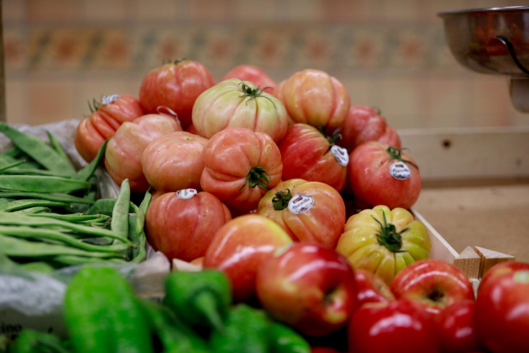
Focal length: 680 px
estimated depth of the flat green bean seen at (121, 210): 685 millimetres
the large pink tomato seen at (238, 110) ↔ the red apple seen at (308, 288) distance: 284 millimetres
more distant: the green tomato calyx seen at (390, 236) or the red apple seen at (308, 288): the green tomato calyx
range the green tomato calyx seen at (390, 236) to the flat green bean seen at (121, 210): 268 millimetres
